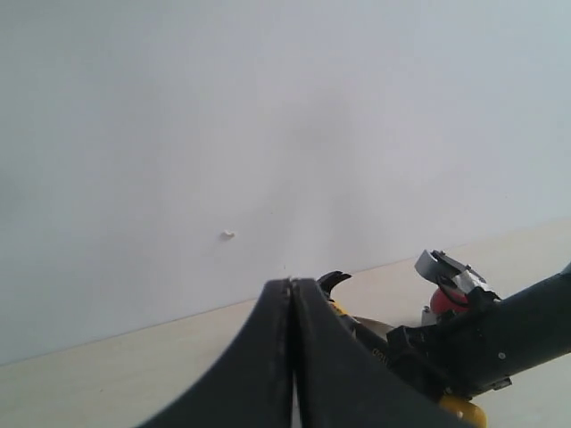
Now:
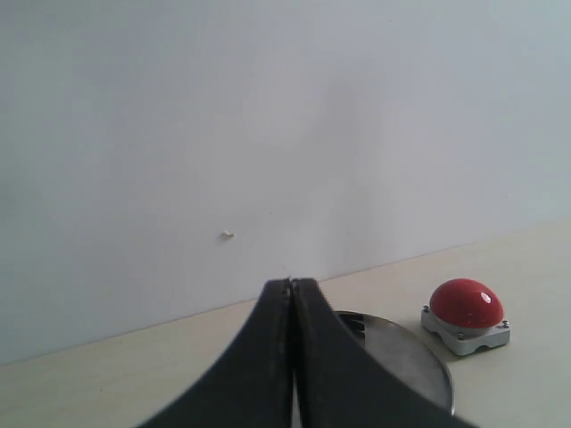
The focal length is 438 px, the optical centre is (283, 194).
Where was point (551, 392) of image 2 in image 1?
[552, 393]
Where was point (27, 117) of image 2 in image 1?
[26, 116]
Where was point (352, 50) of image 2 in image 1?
[353, 49]
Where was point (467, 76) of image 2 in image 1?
[467, 75]
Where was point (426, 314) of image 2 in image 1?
[426, 314]
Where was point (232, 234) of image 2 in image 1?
[232, 234]
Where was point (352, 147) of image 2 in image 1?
[353, 147]
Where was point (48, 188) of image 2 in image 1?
[47, 188]
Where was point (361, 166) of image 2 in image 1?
[362, 166]
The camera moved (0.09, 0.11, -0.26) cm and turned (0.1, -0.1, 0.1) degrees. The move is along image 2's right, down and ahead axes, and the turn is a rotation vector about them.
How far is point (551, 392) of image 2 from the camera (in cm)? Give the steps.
In image 1: (552, 393)
Lens distortion: small
Corrected for the turn = (552, 393) rotated by (-0.1, 0.1, -0.1) degrees = (554, 394)
Parallax in x = 554 - 551 = 3 px, too small to triangulate
Depth by eye ≈ 49.3 cm
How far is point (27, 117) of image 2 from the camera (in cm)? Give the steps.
In image 1: (26, 116)
Lens distortion: small
Corrected for the turn = (26, 116) rotated by (-0.1, 0.1, -0.1) degrees = (27, 117)
Parallax in x = 27 - 27 = 0 px, too small to triangulate
Depth by eye ≈ 54.3 cm
